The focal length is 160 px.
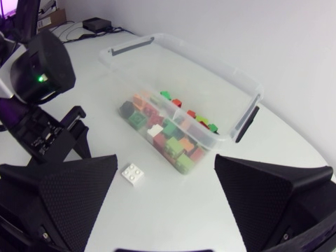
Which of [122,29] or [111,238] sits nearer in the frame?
[111,238]

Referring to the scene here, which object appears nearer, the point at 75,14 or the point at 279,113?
the point at 279,113

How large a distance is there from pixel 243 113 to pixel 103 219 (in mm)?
299

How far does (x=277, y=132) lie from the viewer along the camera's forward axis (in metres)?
0.428

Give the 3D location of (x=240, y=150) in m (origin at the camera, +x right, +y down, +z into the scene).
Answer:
(0.184, 0.065, 0.373)

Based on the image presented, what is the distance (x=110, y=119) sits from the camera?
39.0 cm

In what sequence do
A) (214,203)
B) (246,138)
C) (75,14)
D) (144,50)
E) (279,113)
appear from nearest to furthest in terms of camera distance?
(214,203) → (144,50) → (246,138) → (279,113) → (75,14)

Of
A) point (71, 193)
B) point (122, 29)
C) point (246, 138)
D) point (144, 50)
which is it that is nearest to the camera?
point (71, 193)

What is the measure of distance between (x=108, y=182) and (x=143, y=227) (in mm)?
217

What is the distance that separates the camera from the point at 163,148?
0.318m

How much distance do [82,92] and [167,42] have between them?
29.8 cm

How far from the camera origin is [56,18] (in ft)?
4.288

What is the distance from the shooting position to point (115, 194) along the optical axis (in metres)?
0.278

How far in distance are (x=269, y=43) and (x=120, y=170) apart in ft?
1.818

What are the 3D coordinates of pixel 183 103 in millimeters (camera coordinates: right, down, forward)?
(41, -57, 412)

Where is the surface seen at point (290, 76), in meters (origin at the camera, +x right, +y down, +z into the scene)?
(0.400, -0.155, 0.389)

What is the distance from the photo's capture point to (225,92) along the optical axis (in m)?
0.315

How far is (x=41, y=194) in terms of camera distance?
0.037 metres

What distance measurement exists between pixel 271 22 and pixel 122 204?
0.620 m

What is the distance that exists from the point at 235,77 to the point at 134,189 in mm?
297

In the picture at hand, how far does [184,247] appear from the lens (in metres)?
0.227

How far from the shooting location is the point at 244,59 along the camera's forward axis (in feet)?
1.580

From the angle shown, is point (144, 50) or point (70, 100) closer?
point (144, 50)
